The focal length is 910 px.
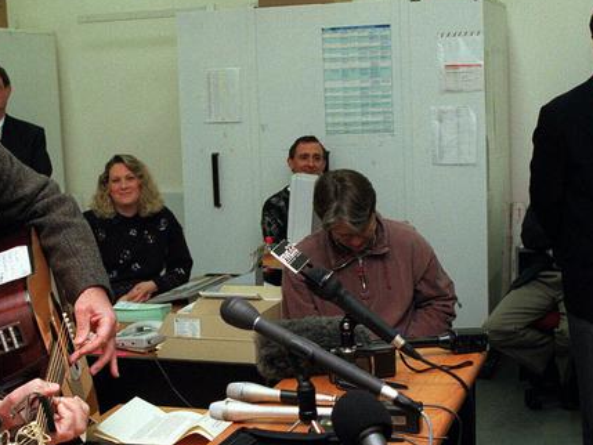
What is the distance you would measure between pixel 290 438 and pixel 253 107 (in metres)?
3.30

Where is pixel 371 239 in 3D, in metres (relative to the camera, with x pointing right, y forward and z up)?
(0.24, 2.97, -0.06)

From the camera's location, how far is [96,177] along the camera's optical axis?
604 centimetres

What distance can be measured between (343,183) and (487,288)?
1987 millimetres

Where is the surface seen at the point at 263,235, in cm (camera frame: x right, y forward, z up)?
(-18, 489, -7)

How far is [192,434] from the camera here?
6.86 ft

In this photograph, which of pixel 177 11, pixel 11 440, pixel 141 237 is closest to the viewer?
pixel 11 440

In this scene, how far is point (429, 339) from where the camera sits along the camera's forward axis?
8.34 ft

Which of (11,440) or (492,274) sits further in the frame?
(492,274)

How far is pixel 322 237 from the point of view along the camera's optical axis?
9.90 feet

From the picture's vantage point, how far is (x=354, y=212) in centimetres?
288

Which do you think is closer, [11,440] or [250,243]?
[11,440]

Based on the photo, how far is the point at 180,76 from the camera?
5036 millimetres

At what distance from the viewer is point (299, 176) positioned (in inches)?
163

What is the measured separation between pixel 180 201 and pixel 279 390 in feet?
12.2

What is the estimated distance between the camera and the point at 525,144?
515cm

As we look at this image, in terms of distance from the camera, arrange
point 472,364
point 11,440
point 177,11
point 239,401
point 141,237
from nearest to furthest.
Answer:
point 11,440
point 239,401
point 472,364
point 141,237
point 177,11

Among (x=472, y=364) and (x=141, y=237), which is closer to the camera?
(x=472, y=364)

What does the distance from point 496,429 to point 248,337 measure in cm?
163

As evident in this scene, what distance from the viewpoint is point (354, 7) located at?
4731 mm

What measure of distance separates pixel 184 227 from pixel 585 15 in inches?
101

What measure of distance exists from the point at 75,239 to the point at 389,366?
3.14 ft

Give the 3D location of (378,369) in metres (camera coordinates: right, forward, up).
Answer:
(0.21, 2.38, -0.38)
